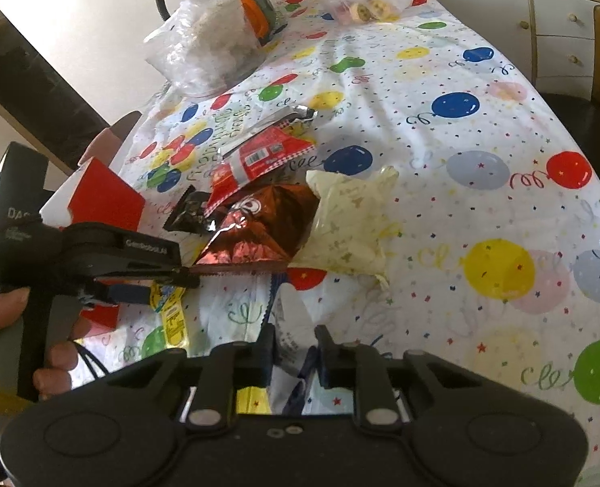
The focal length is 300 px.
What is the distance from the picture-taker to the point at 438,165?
21.9 cm

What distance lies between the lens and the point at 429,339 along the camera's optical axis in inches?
6.31

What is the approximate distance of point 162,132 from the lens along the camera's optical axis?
53.0 cm

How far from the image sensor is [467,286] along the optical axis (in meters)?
0.165

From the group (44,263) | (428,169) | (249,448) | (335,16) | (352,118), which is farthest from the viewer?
(335,16)

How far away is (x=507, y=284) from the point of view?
153mm

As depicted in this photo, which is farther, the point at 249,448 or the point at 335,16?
the point at 335,16

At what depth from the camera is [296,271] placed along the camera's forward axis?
0.739ft

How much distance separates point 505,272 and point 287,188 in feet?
0.513

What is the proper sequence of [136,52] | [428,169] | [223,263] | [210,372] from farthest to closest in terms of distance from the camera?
1. [136,52]
2. [428,169]
3. [223,263]
4. [210,372]

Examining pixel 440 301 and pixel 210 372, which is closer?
pixel 210 372

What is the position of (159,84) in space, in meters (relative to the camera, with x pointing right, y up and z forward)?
(-0.539, 0.629, 0.960)

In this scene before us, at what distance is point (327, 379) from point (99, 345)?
328 mm

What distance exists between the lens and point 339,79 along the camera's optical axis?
348 millimetres

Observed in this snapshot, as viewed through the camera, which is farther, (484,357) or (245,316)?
(245,316)

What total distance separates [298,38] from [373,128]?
386 millimetres

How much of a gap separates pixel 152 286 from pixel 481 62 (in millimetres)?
450

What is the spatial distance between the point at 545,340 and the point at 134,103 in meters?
1.385

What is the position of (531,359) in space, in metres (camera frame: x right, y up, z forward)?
(0.133, -0.063, 0.125)

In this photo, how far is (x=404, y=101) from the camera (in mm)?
279

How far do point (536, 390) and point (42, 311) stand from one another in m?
0.298

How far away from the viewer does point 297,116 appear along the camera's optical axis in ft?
1.017

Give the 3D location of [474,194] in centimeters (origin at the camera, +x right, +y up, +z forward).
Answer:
(12.9, 3.8, 19.3)
